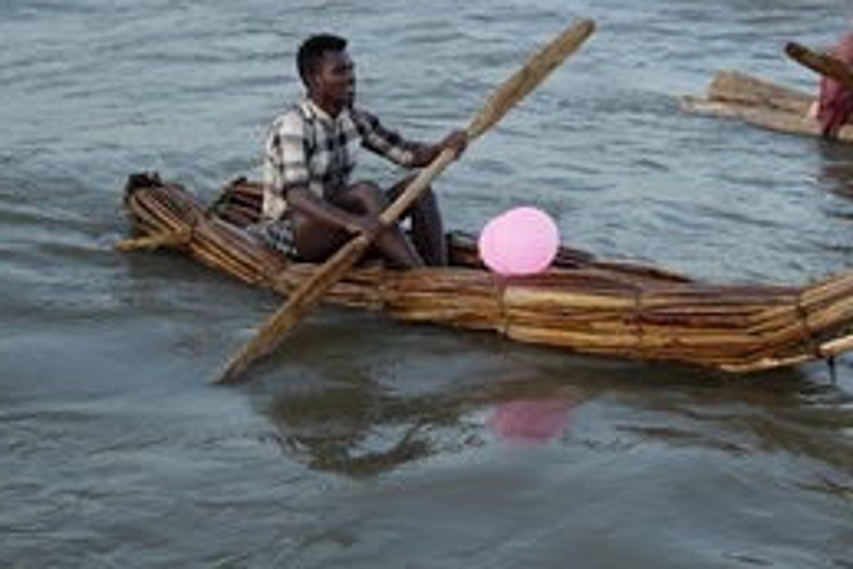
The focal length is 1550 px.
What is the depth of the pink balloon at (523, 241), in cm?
561.7
